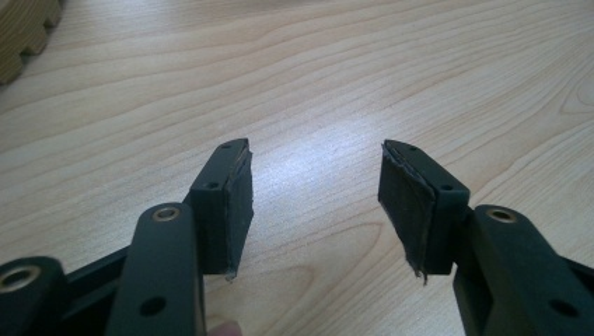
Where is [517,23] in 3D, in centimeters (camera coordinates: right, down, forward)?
(19.0, -12.5, 25.9)

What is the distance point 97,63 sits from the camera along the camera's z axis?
0.466 ft

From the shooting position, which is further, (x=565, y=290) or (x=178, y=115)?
(x=178, y=115)

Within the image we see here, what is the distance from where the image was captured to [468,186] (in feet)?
0.54

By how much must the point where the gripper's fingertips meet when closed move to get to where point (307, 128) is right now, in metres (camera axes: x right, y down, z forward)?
(0.001, -0.016, 0.048)

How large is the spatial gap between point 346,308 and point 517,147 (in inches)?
6.01

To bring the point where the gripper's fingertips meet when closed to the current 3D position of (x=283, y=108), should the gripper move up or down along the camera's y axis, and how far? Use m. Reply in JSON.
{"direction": "up", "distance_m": 0.026}

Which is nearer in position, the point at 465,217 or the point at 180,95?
the point at 465,217

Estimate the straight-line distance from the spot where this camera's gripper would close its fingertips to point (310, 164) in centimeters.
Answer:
3.9

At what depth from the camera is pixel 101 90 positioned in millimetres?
137

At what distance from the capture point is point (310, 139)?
0.15 meters

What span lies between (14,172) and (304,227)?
0.11 meters

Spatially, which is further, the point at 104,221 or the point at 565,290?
the point at 104,221

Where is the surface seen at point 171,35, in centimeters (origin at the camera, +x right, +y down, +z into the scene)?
(-6.6, -7.0, 16.0)

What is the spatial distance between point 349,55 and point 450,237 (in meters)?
0.14

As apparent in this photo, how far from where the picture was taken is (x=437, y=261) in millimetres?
81

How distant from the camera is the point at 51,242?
10.7cm

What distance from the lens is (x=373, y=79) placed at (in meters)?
0.18

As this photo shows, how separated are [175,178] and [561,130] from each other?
248 mm

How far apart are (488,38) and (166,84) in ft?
0.79

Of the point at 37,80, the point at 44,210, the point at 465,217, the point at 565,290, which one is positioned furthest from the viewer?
the point at 37,80

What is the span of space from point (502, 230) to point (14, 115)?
0.17 meters

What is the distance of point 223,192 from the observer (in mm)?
76

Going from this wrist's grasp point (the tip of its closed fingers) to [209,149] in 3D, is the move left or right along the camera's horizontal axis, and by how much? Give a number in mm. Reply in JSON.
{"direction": "left", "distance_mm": 44}

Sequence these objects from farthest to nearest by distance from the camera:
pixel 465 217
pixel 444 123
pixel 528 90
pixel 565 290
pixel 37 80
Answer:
pixel 528 90
pixel 444 123
pixel 37 80
pixel 465 217
pixel 565 290

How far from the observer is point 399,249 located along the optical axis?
0.14 meters

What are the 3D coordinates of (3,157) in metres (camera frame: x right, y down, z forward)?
(-0.111, -0.004, 0.115)
